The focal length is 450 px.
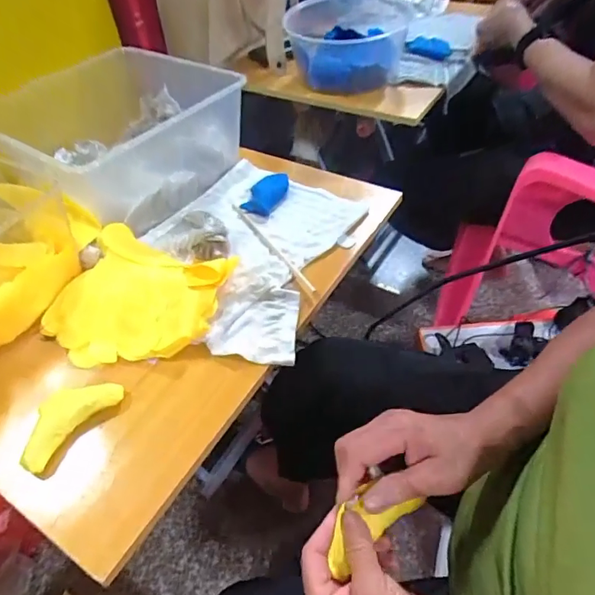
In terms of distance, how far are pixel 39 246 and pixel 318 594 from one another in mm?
536

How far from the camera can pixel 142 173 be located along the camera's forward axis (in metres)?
0.68

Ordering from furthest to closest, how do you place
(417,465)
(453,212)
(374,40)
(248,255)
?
1. (453,212)
2. (374,40)
3. (248,255)
4. (417,465)

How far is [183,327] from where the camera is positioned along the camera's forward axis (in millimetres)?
513

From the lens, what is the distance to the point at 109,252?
57.7 cm

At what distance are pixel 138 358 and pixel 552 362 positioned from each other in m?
0.41

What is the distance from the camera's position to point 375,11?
1051mm

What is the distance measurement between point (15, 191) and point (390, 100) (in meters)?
0.61

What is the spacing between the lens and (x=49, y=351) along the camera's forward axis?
1.683 ft

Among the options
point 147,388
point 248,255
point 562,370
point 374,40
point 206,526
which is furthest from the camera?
point 206,526

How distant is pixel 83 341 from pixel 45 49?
83.2 centimetres

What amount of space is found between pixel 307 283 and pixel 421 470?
0.29 meters

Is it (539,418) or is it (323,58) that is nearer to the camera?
(539,418)

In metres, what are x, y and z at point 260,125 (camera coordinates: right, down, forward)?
(-0.080, -0.367, 0.972)

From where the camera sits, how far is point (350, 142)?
1.01 meters

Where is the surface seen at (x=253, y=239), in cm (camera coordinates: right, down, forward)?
(-6.1, -7.9, 62.2)

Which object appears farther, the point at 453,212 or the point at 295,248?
the point at 453,212

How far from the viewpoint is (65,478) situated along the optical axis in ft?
1.36

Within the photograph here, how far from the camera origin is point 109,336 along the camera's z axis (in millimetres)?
506

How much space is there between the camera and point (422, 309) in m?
1.13

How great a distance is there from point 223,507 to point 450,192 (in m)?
0.82

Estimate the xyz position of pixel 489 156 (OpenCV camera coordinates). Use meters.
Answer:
(0.405, -0.298, 0.973)

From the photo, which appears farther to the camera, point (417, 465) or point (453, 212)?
point (453, 212)
